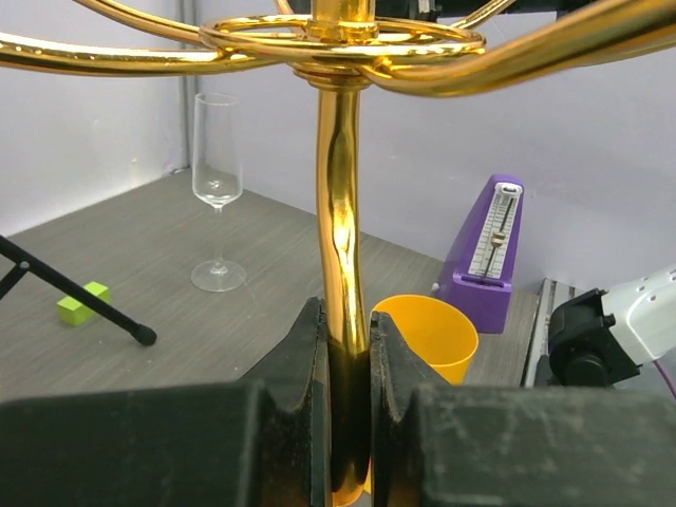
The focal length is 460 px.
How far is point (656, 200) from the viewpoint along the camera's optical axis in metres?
0.626

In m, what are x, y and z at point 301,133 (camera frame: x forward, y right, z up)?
(0.835, -0.065, 0.217)

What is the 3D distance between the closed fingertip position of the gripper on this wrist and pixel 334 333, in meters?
0.044

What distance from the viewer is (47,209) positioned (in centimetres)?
72.8

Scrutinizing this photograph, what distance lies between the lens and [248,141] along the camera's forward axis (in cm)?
89.5

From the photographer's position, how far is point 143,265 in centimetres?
64.6

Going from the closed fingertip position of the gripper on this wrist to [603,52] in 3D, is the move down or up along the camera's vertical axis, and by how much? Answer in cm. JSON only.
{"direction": "up", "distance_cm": 4.6}

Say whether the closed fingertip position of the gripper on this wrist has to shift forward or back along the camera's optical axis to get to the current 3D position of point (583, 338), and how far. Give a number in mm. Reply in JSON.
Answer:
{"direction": "forward", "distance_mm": 249}

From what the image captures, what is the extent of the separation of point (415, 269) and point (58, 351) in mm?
483

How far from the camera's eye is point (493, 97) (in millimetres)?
670

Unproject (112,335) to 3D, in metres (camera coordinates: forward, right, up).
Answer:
(0.527, -0.253, -0.092)

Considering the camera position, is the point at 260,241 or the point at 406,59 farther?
the point at 260,241

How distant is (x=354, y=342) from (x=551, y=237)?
699mm

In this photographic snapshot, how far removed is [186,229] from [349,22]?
0.693m

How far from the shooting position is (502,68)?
2.73 inches

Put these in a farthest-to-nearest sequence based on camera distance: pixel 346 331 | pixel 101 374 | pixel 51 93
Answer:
pixel 51 93 → pixel 101 374 → pixel 346 331

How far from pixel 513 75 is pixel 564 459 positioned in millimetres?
58

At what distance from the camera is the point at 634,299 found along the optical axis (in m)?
0.388

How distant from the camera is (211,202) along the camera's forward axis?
55.8 cm

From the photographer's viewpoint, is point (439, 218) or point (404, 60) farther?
point (439, 218)

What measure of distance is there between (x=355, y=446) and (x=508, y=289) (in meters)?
0.534

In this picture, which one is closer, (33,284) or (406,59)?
(406,59)

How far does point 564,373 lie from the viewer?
1.350 feet

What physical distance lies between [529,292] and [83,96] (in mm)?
764

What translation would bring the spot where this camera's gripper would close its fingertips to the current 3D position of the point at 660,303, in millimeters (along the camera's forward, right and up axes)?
(220, 269, -24)

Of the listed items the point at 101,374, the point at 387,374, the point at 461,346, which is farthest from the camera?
the point at 101,374

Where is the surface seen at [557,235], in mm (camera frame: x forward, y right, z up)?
(709, 351, 29)
